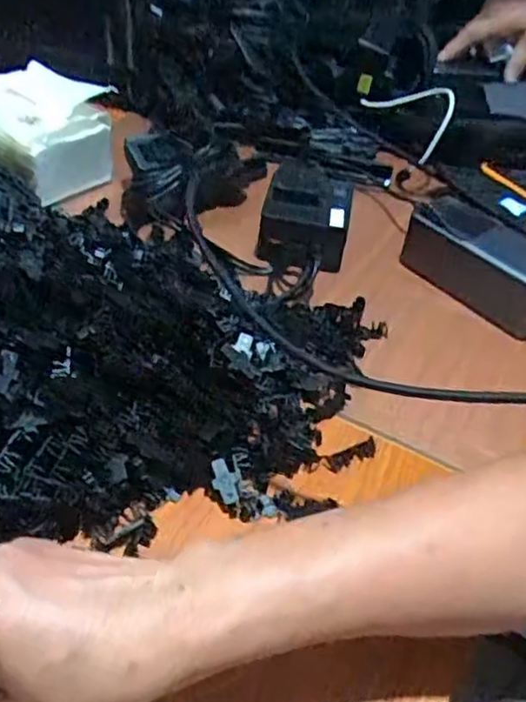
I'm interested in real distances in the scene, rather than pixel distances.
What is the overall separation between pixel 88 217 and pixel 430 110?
14.52 inches

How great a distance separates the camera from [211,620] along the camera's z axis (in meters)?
0.265

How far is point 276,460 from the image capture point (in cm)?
42.1

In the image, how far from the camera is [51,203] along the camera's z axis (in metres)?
0.607

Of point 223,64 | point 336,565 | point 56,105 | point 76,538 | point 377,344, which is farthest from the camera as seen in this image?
point 223,64

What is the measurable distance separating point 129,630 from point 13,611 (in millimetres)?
43

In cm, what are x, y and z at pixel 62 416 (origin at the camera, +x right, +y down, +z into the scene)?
(-11.0, 3.6, 37.6)

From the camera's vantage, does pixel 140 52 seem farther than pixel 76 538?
Yes

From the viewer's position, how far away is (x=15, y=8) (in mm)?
778

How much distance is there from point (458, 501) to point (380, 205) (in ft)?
1.364

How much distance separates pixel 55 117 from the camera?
0.590 m

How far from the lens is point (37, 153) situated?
58.3 cm

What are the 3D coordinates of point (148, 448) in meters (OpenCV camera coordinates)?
(-0.066, 0.056, 0.393)

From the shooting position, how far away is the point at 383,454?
1.440 feet

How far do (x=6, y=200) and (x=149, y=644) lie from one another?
1.317ft

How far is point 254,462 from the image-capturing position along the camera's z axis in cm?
41.6

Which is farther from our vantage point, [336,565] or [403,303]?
[403,303]

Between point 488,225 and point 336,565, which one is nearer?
point 336,565

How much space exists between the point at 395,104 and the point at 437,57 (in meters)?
0.130

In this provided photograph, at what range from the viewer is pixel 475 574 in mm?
285

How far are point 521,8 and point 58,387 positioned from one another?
661 millimetres

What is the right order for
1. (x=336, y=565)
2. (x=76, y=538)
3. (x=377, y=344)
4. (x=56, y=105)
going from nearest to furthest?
(x=336, y=565) → (x=76, y=538) → (x=377, y=344) → (x=56, y=105)

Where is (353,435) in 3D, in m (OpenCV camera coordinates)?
(0.058, 0.054, 0.443)
